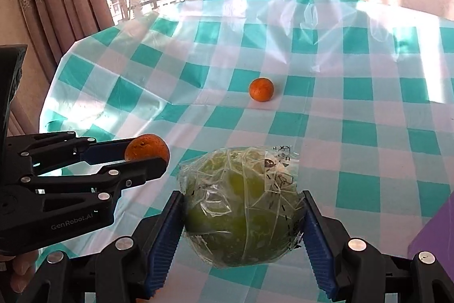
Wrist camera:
[request] Please work out how wide the plastic-wrapped green fruit at (240, 194) is.
[reply] 49 mm
[request] What is the distance between the camera and the plastic-wrapped green fruit at (240, 194)?
[reply] 93 mm
[request] how far is it the small orange fruit at (260, 89) to the plastic-wrapped green fruit at (240, 194)
[reply] 348 mm
